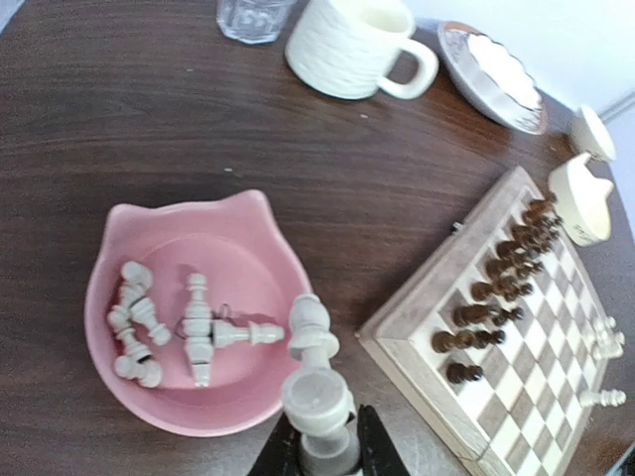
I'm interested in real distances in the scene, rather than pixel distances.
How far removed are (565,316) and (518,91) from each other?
32.0 centimetres

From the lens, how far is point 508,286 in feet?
0.787

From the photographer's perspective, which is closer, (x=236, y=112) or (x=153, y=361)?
(x=153, y=361)

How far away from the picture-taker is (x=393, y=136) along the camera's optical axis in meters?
0.308

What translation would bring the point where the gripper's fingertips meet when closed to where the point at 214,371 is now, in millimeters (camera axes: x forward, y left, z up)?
(88, 67, -20)

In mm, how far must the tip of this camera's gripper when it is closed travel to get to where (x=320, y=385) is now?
39

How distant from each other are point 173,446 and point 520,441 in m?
0.279

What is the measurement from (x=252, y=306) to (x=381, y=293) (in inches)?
3.96

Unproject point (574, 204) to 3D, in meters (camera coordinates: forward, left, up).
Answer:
(0.364, -0.335, 0.059)

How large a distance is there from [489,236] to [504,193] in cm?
6.5

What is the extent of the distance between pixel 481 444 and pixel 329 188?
0.241 meters

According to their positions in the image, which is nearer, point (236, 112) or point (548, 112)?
point (236, 112)

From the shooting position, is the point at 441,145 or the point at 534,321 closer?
the point at 534,321

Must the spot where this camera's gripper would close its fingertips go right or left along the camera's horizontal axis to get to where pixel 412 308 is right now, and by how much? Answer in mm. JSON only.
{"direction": "right", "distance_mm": 59}

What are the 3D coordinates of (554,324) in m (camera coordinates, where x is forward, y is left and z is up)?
(0.286, -0.236, -0.079)

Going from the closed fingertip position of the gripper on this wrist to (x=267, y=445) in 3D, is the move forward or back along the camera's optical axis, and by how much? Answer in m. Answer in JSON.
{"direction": "back", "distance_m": 0.023}

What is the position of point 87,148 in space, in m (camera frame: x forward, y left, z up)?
(0.198, 0.178, 0.075)

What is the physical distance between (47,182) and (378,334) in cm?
25.9

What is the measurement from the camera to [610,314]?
394mm

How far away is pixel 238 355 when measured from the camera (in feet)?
0.619

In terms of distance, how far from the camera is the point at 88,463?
14.1 centimetres

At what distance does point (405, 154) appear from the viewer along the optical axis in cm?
30.6

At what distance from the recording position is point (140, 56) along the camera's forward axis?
0.236m

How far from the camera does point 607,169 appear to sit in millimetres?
575

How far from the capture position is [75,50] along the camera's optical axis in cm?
21.3

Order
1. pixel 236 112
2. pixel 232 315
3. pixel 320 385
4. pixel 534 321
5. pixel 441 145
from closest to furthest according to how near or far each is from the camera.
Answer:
pixel 320 385, pixel 232 315, pixel 236 112, pixel 534 321, pixel 441 145

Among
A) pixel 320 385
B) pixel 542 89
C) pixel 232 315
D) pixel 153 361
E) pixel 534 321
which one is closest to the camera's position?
pixel 320 385
